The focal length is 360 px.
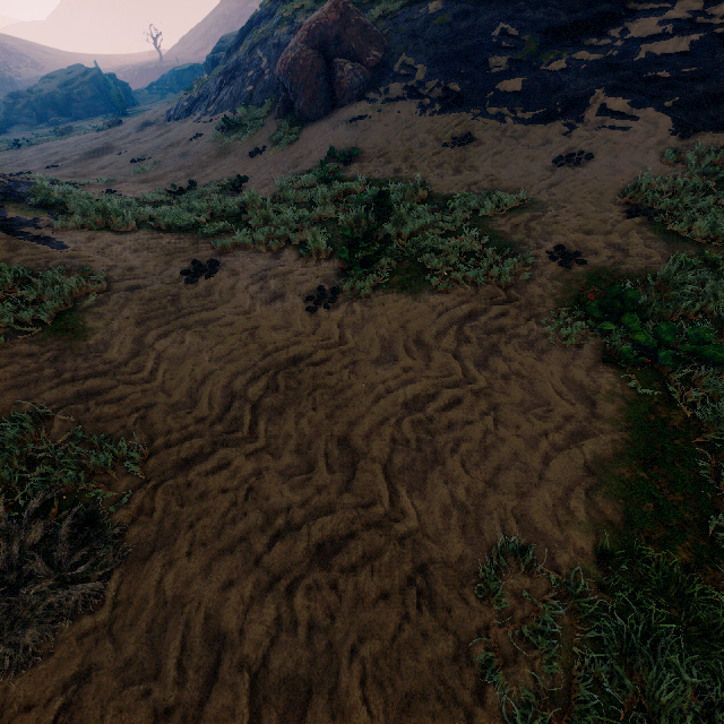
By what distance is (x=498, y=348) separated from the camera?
11.6 feet

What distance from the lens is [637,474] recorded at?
241 centimetres

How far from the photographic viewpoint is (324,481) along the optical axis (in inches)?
106

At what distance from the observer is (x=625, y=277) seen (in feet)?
13.5

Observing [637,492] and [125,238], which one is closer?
[637,492]

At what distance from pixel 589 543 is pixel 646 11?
11.5m

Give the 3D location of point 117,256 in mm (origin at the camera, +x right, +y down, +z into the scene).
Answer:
(-3819, -1649, 5645)

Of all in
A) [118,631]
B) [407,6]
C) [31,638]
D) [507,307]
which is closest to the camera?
[31,638]

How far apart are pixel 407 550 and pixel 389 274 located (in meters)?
3.57

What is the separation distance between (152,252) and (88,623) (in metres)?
5.25

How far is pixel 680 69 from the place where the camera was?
22.6 ft

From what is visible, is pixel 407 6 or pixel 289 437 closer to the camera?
pixel 289 437

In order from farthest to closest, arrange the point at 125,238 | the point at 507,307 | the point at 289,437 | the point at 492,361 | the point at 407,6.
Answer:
the point at 407,6, the point at 125,238, the point at 507,307, the point at 492,361, the point at 289,437

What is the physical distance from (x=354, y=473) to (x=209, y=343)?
2.37 meters

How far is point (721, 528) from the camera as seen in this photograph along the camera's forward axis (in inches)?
83.0

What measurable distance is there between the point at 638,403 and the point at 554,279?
1942mm

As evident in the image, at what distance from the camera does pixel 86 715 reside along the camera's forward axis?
188 centimetres

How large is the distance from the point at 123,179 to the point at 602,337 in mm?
14944

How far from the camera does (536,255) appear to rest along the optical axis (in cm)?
475

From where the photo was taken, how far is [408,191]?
6793mm

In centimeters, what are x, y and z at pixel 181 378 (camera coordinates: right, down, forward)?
(-183, 17, 368)

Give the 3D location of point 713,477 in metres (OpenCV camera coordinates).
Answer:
(2.26, 0.75, 2.33)

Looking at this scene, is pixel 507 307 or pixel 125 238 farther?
pixel 125 238
